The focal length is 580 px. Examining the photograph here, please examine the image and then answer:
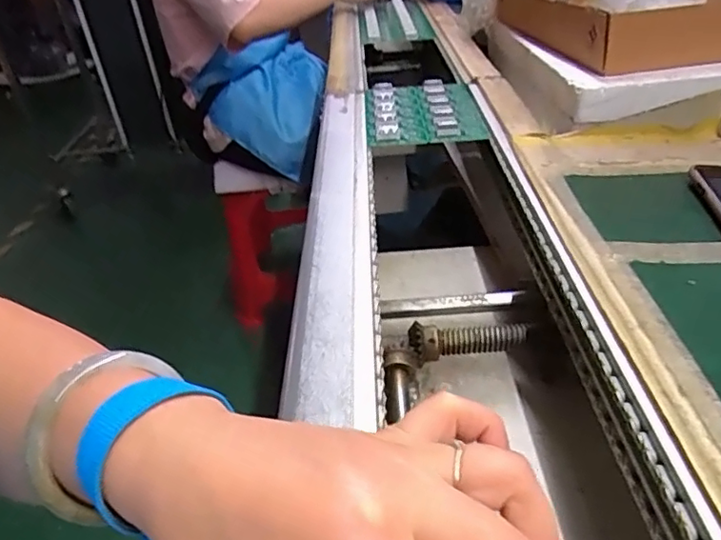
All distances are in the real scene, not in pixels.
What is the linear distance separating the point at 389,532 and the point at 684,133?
1.766 feet

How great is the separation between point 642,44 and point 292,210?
5.045 ft

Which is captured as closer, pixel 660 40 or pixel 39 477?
pixel 39 477

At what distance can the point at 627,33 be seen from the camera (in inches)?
23.13

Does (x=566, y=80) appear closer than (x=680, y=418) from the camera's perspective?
No

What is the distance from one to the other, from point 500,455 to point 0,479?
0.770 ft

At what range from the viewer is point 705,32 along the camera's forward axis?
566 mm

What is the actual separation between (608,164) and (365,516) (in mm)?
438

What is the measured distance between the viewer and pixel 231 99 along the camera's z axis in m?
1.384

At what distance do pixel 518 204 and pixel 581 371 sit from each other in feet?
0.600

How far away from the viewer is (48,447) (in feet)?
0.742

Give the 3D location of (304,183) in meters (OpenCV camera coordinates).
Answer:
(-0.133, -0.206, 1.392)

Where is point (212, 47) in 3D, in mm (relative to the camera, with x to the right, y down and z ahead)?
(-339, -512, 1353)

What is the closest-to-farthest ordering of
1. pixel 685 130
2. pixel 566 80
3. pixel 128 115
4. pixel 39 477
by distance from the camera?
pixel 39 477, pixel 685 130, pixel 566 80, pixel 128 115

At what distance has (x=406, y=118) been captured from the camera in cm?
68.9

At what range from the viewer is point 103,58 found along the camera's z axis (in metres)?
2.364

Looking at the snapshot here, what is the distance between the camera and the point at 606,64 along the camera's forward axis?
0.661 m

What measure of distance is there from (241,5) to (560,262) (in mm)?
947

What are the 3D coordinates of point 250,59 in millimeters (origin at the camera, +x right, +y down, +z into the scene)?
(-263, -501, 1399)

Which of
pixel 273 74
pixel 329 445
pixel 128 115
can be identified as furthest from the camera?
pixel 128 115

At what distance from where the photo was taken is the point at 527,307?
0.493m

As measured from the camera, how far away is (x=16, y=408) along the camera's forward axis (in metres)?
0.273

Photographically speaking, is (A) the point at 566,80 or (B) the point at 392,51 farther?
(B) the point at 392,51
